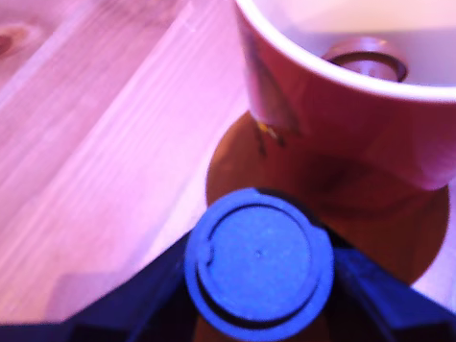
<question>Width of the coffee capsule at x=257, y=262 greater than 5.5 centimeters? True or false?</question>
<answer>false</answer>
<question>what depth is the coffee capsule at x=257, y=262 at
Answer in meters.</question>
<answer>approximately 0.094 meters</answer>
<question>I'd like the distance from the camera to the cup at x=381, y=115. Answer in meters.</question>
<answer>approximately 0.084 meters</answer>
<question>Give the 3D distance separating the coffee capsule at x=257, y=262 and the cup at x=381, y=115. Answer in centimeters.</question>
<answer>approximately 4.0 centimeters</answer>
